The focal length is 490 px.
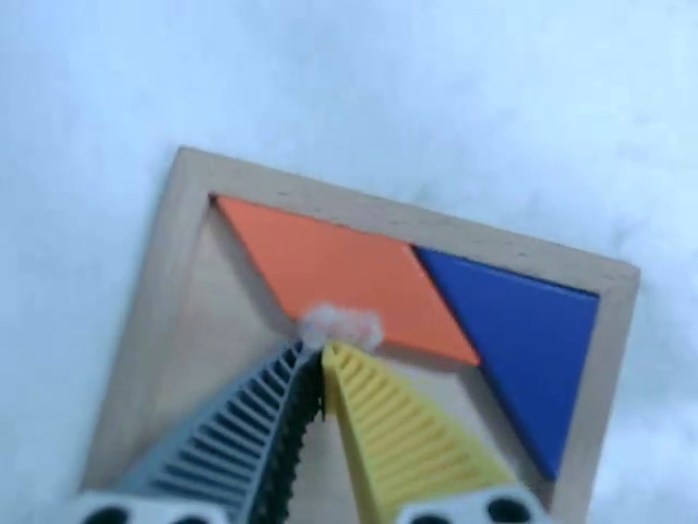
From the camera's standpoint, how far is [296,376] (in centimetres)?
10.9

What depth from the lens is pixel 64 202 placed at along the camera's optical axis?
5.00 inches

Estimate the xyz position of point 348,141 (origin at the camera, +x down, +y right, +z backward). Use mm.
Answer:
(-32, 0, -132)

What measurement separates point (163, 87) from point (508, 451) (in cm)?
13.2

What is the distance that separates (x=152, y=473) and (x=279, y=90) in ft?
0.314

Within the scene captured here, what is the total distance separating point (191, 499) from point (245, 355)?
0.051 meters

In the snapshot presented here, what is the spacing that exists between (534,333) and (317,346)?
0.056m

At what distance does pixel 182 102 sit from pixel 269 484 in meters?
0.097

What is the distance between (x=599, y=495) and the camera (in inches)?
5.23

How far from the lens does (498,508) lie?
0.077m

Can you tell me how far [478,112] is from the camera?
134mm

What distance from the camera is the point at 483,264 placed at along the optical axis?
0.130m

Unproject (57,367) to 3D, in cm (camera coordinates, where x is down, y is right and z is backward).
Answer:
(2.7, -7.4, -12.5)

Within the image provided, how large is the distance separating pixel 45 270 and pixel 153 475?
0.233 feet

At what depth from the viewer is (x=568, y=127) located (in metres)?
0.136

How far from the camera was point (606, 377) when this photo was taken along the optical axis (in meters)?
0.128

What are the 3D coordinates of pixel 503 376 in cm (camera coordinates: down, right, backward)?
(2.9, 3.9, -12.6)

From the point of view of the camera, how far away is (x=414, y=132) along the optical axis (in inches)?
5.24
